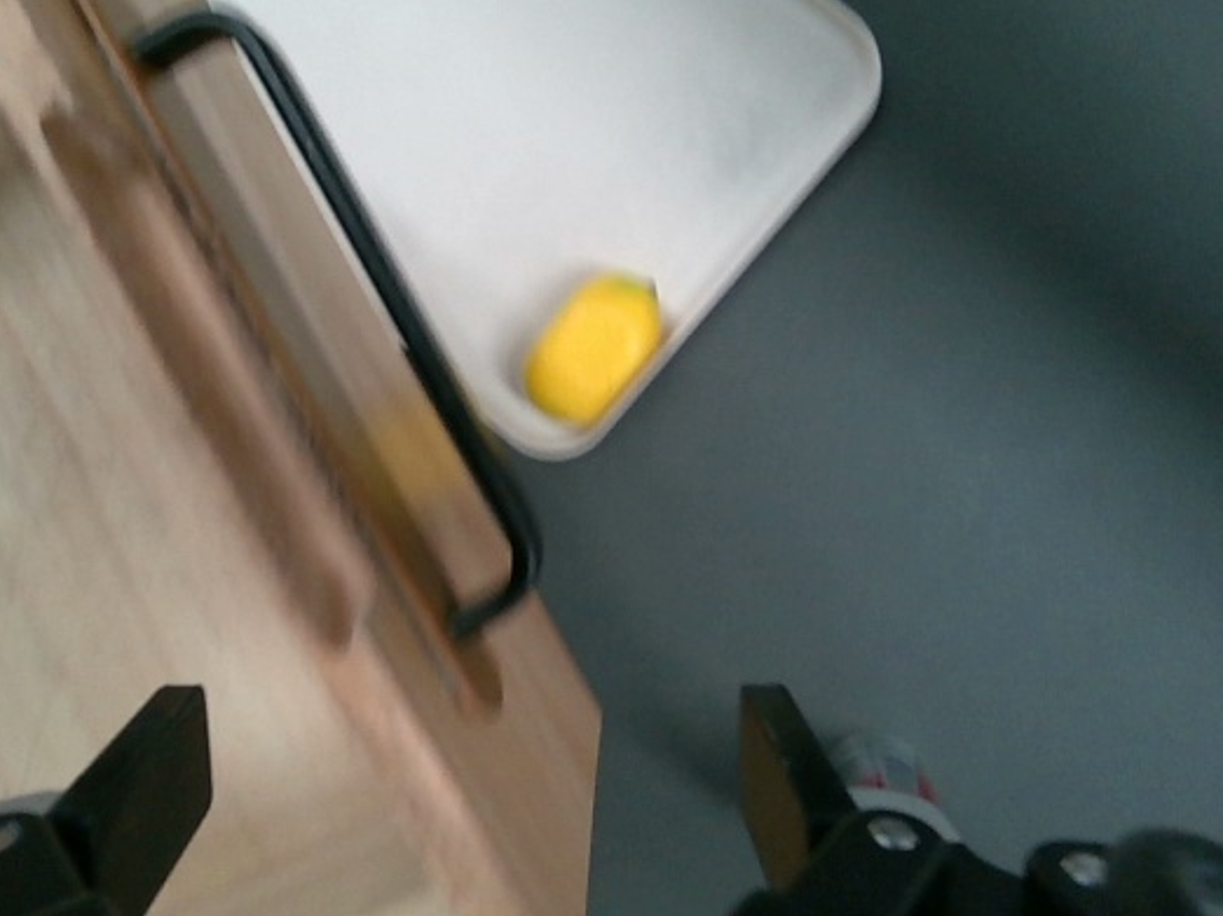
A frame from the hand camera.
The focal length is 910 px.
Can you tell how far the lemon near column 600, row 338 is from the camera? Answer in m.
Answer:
around 0.427 meters
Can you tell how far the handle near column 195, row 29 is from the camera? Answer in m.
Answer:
around 0.199 meters
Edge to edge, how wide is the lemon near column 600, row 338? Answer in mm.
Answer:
around 48 millimeters
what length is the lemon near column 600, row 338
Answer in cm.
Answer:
around 7.9 centimeters
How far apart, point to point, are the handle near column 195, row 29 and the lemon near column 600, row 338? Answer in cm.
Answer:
around 25.9 centimeters
